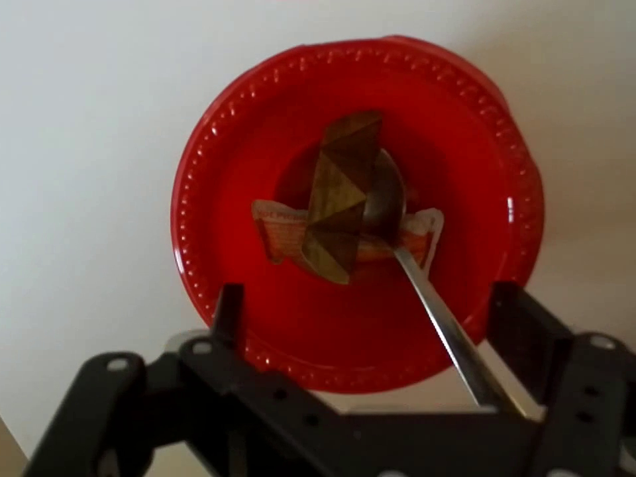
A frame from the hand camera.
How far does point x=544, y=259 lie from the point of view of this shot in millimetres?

Around 256 mm

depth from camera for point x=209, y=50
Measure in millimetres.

Around 232 mm

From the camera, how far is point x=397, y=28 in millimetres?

Around 230 mm

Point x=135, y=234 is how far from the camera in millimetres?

Around 255 mm

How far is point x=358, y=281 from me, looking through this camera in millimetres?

Around 244 mm

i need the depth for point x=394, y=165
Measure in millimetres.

Around 232 mm

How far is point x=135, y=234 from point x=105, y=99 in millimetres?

Around 71 mm

